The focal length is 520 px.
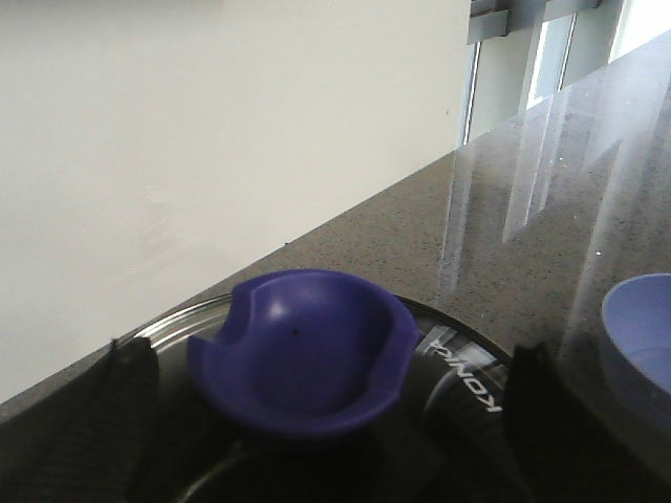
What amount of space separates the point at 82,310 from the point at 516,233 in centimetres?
42.7

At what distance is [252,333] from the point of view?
0.142m

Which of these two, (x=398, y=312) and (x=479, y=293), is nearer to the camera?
(x=398, y=312)

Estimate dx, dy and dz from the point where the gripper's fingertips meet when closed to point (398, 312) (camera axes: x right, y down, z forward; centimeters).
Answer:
(1.8, -1.0, 3.0)

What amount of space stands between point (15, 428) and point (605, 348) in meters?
0.338

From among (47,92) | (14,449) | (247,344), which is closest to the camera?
(14,449)

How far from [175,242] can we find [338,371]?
314 mm

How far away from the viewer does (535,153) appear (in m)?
0.758

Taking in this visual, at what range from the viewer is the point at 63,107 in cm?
32.5

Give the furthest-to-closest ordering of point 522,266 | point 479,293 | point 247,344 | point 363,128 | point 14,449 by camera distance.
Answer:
point 363,128 > point 522,266 > point 479,293 > point 247,344 > point 14,449

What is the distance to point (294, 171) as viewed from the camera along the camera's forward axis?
0.502 m

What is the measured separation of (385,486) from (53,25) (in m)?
0.305

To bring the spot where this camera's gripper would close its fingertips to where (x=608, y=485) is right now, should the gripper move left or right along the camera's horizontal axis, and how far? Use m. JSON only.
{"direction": "right", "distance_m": 0.041}

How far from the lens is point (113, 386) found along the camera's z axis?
0.298ft

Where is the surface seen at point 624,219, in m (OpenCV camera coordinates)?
(0.328, -0.013, 0.593)

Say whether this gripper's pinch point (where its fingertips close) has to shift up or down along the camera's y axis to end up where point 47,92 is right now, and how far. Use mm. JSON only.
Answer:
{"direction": "up", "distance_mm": 117}

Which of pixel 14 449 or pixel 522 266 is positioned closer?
pixel 14 449

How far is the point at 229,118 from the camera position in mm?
423

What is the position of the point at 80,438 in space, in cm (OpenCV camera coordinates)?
(-4.0, 3.2, 8.1)

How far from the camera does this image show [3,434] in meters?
0.073

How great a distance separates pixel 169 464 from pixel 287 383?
11.3 cm

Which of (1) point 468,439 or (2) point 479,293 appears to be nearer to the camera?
(1) point 468,439

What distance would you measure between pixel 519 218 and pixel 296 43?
1.049 ft

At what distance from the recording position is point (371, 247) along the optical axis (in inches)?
21.02

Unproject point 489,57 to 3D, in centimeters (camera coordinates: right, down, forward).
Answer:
(44.9, -51.0, 152.7)

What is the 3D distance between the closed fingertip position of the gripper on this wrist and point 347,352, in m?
0.025

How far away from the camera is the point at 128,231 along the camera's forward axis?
38.3 cm
